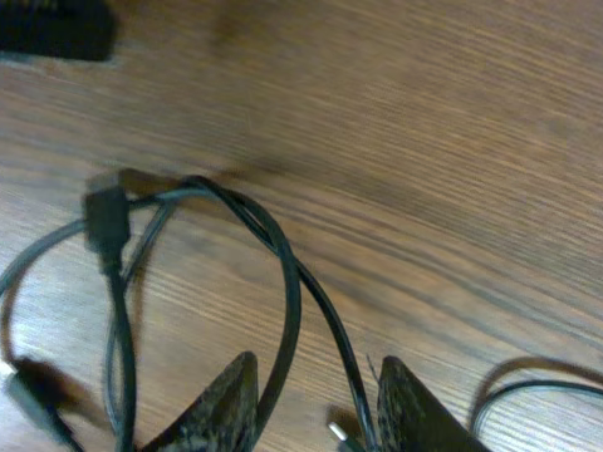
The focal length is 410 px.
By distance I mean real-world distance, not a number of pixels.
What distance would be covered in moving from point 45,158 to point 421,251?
0.15 m

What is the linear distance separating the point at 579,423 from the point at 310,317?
109mm

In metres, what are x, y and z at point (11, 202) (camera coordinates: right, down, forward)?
(-0.118, -0.010, 0.171)

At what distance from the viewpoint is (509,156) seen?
14.6 cm

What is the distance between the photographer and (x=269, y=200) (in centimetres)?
15.8

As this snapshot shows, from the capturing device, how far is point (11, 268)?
0.566 ft

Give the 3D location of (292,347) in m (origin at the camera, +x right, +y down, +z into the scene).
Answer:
(-0.003, 0.046, 0.157)

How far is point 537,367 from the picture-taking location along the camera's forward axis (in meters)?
0.15

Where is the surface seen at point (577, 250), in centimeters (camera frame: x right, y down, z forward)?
(10.2, 0.9, 14.4)

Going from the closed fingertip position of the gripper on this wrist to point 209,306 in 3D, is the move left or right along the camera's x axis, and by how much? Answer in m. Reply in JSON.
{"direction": "left", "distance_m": 0.041}

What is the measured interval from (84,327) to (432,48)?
0.17 m

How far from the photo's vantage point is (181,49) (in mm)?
160

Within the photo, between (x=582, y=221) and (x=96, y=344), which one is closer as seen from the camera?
(x=582, y=221)

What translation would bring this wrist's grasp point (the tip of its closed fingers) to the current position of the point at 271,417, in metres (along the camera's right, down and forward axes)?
(-0.016, 0.041, 0.067)

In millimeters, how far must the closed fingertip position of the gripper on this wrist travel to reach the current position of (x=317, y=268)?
65

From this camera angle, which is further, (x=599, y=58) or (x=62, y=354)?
(x=62, y=354)

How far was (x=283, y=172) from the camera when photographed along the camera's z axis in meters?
0.16

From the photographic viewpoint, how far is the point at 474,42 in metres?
0.15

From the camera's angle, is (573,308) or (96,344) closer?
(573,308)

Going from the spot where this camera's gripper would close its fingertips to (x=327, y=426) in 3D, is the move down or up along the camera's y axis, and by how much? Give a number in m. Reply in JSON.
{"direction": "down", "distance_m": 0.044}

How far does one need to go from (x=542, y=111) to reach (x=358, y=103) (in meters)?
0.07

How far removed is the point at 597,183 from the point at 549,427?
9.3 centimetres

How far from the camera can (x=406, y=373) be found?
0.263 feet

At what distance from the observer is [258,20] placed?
0.15 meters

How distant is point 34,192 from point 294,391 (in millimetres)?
132
